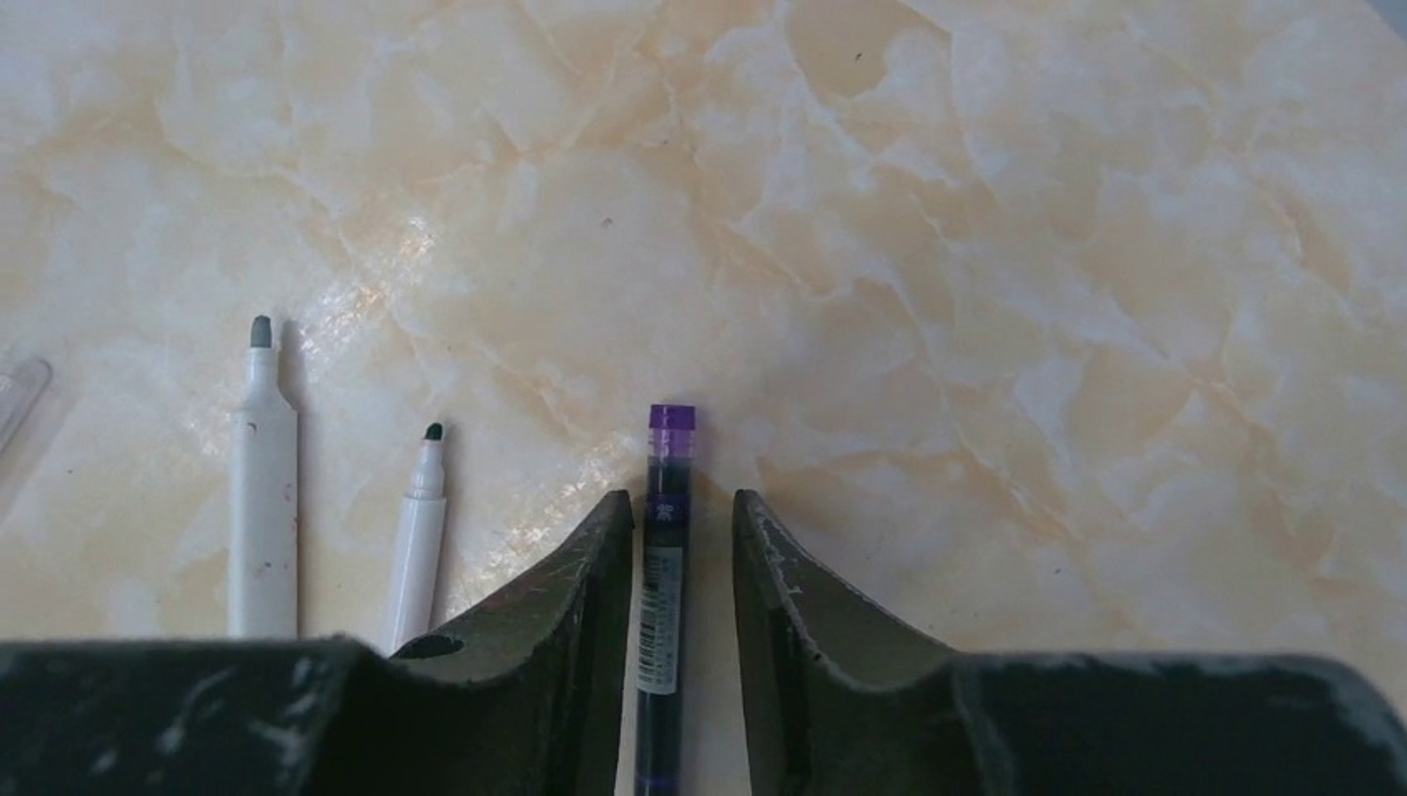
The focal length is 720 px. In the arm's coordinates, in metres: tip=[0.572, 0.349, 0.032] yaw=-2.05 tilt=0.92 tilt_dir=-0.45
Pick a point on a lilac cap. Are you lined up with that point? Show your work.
Lilac cap: pixel (671, 415)
Going straight down, the gripper lands at: (684, 502)
Error right in the image ≈ -0.003 m
Error up in the image ≈ 0.018 m
Image right, in the arm's axes = (cos(yaw), sin(yaw)) = (cos(-2.05), sin(-2.05)) = (-0.461, -0.887)
Image up, in the arm's axes = (-sin(yaw), cos(yaw)) = (0.887, -0.461)
Move = error right * image right + error up * image up = -0.003 * (-0.461, -0.887) + 0.018 * (0.887, -0.461) = (0.017, -0.006) m
Goal = tip + move = (0.572, 0.349) + (0.017, -0.006) = (0.589, 0.343) m
Distance to move = sqrt(0.017^2 + (-0.006)^2) = 0.018 m
Lined up (within 0.02 m)? 0.018 < 0.02, so yes
